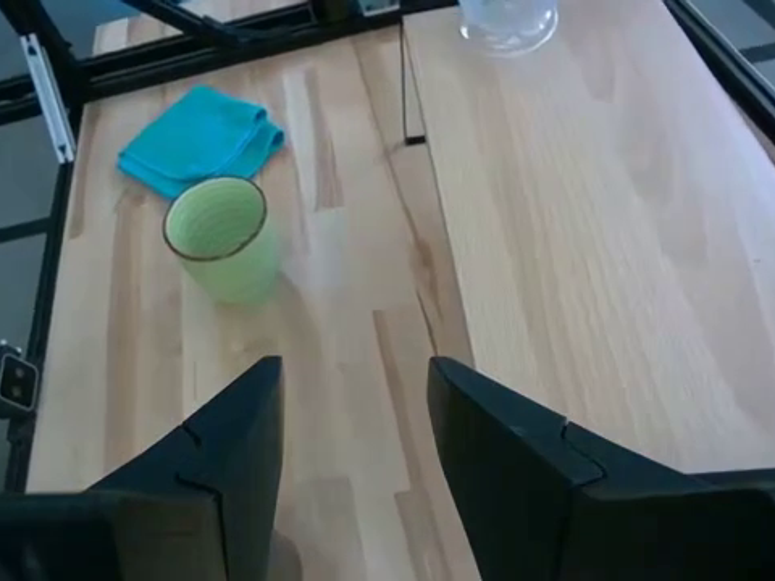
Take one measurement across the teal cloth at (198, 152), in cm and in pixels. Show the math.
Physical span ~ 15.0 cm
Edges: (157, 191), (250, 104)
Apparent span = sqrt((250 - 157)**2 + (191 - 104)**2) = 127 px
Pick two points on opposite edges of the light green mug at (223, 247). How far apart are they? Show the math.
Physical span ~ 10.9 cm
Edges: (203, 182), (241, 302)
Apparent span = sqrt((241 - 203)**2 + (302 - 182)**2) = 126 px
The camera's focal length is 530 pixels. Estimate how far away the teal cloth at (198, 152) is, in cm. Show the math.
Distance = focal length * physical span / apparent span = 530 * 15.0 / 127 = 62.6 cm
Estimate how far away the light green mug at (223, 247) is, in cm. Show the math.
Distance = focal length * physical span / apparent span = 530 * 10.9 / 126 = 45.8 cm
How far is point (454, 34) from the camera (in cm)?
42.4
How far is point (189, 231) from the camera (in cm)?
44.3
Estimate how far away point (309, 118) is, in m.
0.622
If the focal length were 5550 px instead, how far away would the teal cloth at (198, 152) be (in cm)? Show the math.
Distance = focal length * physical span / apparent span = 5550 * 15.0 / 127 = 655.5 cm
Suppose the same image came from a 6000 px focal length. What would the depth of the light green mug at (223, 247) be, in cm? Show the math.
Distance = focal length * physical span / apparent span = 6000 * 10.9 / 126 = 519.0 cm
